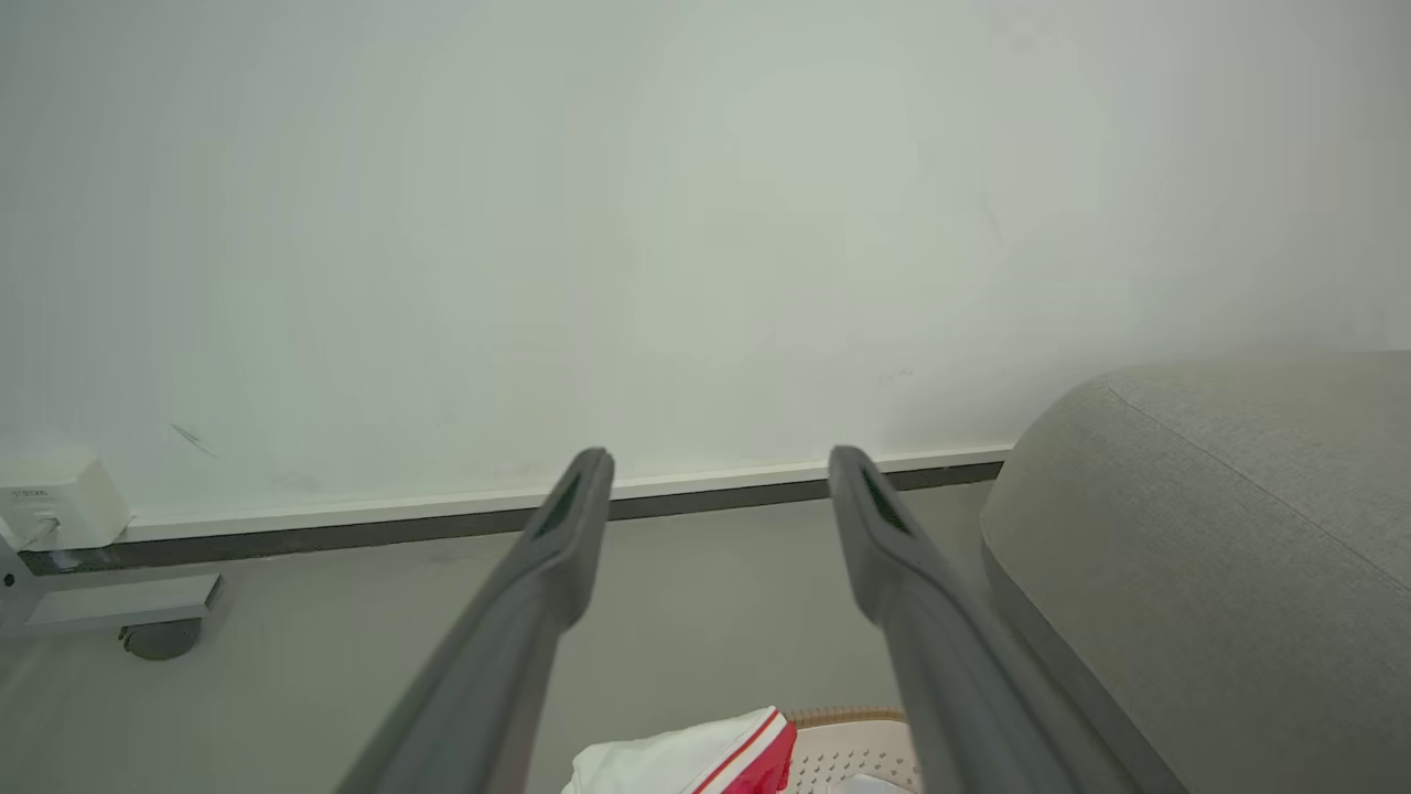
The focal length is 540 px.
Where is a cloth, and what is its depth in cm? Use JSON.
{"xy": [722, 757], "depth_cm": 36.5}
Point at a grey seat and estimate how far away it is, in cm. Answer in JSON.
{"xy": [1197, 511], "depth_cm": 40.6}
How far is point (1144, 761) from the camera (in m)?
0.448
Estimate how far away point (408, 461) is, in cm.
63.4
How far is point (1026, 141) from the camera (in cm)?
59.5
